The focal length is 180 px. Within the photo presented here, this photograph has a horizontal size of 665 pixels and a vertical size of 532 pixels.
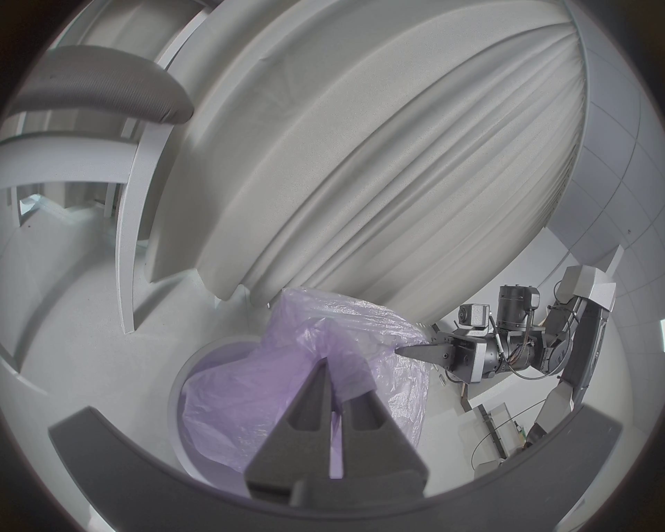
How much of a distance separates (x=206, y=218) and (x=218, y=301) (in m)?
0.26

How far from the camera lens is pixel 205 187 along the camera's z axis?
286 mm

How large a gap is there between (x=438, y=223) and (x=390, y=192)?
42.7cm

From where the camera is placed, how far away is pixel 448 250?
2.620 ft

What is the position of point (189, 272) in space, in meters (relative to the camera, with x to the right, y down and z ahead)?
(-0.430, 0.016, 0.447)

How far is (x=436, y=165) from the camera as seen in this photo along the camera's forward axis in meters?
0.38

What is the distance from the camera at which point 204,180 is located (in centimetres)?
27.2

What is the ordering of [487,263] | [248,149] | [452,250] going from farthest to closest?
1. [487,263]
2. [452,250]
3. [248,149]

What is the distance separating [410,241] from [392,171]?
432 mm

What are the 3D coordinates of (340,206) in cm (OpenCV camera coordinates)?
(1.7, -13.8, 39.5)

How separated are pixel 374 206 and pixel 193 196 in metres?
0.39

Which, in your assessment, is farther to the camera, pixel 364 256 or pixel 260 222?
pixel 364 256

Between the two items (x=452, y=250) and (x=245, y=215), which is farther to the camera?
(x=452, y=250)

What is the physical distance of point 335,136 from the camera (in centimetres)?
28.6

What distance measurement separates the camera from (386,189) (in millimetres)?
389

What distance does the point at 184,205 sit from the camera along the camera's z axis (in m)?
0.28

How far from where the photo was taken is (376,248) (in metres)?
0.65

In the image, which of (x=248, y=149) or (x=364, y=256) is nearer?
(x=248, y=149)

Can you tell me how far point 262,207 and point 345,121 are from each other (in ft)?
0.78

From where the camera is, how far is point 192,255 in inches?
16.09

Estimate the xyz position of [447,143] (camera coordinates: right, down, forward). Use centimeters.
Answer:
(27.2, -29.2, 32.5)

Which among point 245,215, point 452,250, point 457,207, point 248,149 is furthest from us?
point 452,250

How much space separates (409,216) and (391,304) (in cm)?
64.2
